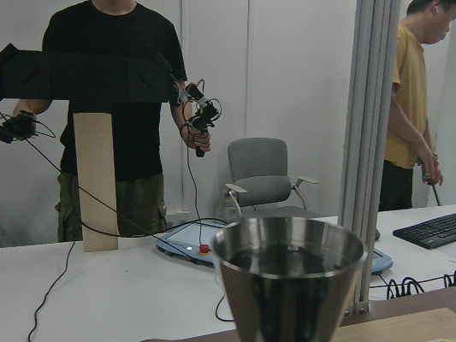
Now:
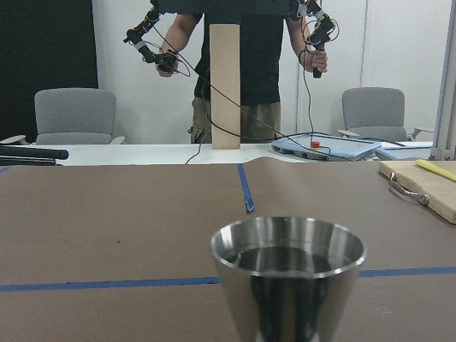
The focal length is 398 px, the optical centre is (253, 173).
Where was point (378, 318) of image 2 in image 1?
out of view
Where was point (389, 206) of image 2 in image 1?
out of view
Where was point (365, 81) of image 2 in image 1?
[249, 129]
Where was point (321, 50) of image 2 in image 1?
[204, 131]
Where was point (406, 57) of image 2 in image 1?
[287, 107]
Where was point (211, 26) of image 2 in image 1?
[76, 115]
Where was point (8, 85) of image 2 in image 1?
out of view
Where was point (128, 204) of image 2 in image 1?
out of view
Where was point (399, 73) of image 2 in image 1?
[281, 122]
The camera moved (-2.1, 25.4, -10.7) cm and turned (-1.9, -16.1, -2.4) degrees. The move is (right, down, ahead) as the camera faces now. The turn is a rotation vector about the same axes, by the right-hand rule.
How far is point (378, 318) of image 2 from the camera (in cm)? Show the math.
In image 1: out of view, so can't triangulate
Depth by eye ≈ 29.4 cm
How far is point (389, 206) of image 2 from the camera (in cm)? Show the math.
In image 1: out of view, so can't triangulate
Depth by eye ≈ 52.2 cm
